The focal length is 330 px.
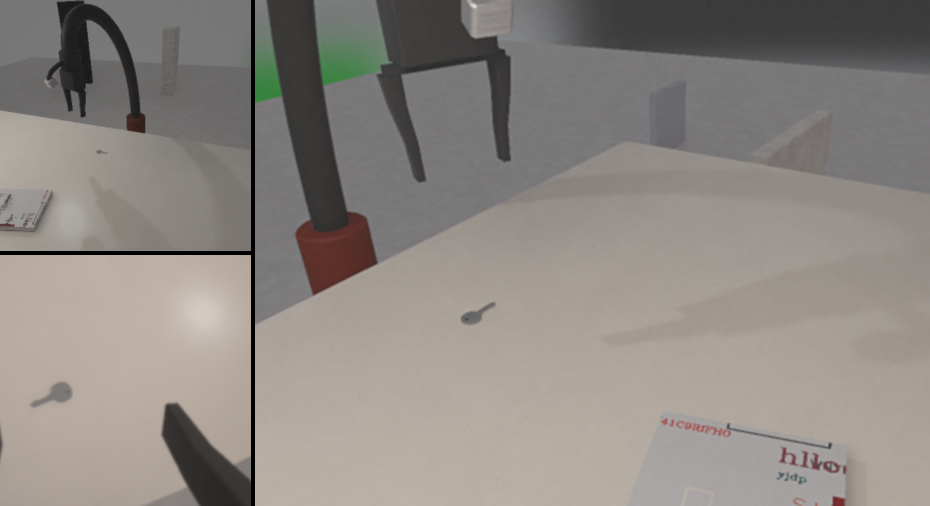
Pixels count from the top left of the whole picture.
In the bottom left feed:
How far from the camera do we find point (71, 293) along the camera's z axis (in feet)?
0.930

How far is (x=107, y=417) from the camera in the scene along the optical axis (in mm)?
339

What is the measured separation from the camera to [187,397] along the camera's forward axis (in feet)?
1.150

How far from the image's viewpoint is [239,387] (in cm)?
36.1

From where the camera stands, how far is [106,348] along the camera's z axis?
0.311 metres

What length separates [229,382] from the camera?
0.355 metres

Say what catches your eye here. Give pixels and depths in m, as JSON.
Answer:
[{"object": "key", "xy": [56, 394], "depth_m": 0.314}]
